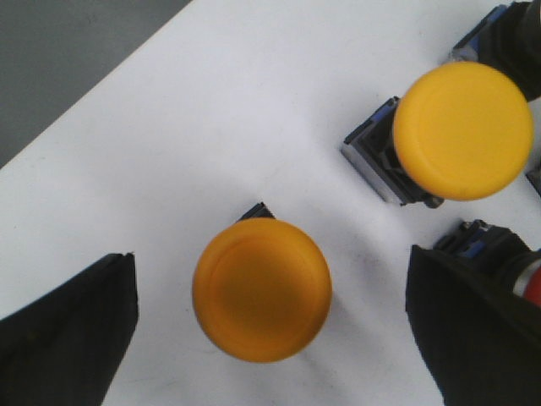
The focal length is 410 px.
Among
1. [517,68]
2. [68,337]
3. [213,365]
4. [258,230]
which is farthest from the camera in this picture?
[213,365]

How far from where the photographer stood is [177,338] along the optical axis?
0.184 metres

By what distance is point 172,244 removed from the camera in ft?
0.609

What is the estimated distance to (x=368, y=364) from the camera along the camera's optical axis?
0.607 feet

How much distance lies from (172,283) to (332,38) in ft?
0.435

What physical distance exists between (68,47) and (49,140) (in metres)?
0.831

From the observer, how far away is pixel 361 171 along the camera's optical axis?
0.596ft

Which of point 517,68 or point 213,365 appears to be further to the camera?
point 213,365

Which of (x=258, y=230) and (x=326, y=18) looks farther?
(x=326, y=18)

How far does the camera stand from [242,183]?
187 mm

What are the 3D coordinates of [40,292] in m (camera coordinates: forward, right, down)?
(0.184, -0.101, 0.047)

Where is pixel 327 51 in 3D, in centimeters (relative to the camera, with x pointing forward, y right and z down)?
(19.1, 2.6, -6.1)

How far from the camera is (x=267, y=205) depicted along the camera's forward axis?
0.187 metres

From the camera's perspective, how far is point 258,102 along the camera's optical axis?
0.189 meters

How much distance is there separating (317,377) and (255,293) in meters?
0.096

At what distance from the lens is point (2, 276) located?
0.602ft

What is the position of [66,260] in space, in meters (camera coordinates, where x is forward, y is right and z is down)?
(0.184, -0.090, 0.033)

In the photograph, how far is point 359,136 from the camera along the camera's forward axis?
15.7cm

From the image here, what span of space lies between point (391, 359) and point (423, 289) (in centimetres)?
10.2

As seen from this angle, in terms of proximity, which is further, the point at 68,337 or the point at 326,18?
the point at 326,18

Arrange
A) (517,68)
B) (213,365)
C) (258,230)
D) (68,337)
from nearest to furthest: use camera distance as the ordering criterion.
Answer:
(68,337) → (258,230) → (517,68) → (213,365)

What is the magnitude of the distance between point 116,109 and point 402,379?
0.176 metres

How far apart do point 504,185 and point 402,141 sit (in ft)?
0.099
